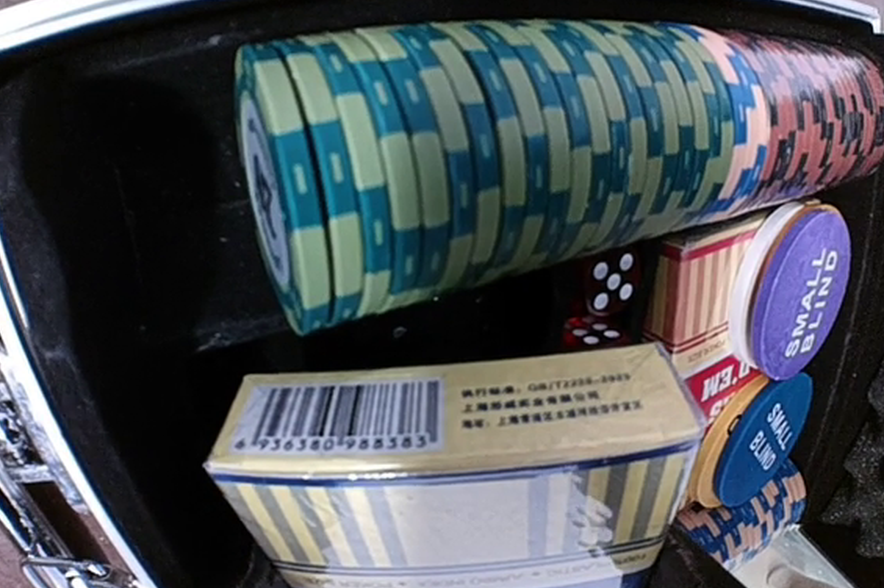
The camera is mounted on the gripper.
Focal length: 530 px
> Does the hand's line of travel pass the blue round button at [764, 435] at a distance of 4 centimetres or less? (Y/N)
N
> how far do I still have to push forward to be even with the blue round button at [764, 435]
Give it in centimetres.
approximately 4.3 centimetres
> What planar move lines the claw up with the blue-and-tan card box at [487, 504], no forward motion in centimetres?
right: 0.2 centimetres and up: 3.2 centimetres
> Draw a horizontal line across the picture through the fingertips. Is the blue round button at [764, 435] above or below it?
above
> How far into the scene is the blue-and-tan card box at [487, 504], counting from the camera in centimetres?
approximately 6.5 centimetres
